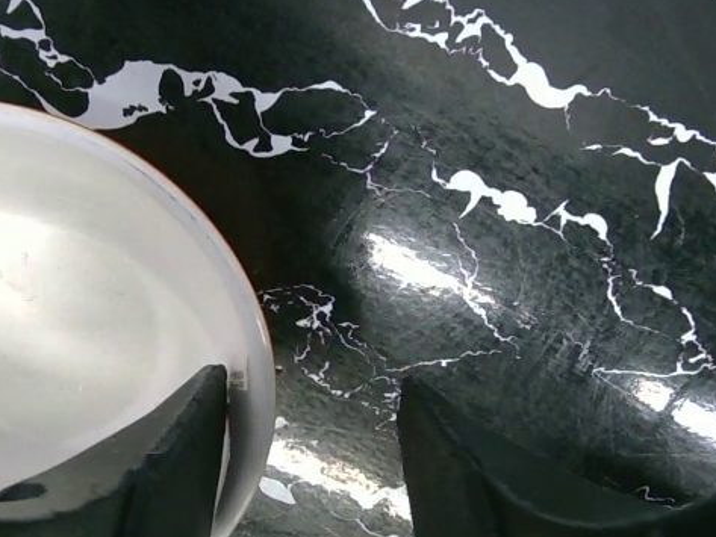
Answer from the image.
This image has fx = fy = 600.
pixel <91, 534> depth	57 millimeters.
which farther pixel <9, 223> or pixel <196, 167>	Pixel <196, 167>.
farther object (pixel <23, 468> | pixel <660, 295>)	Pixel <660, 295>.
pixel <265, 47> observed depth	162 millimeters.
straight-line distance pixel <265, 47> to pixel <91, 534>	136 millimeters.
camera-to-pixel <518, 313> distance	187 millimeters.
range pixel <9, 223> to pixel <196, 167>	50 millimeters.
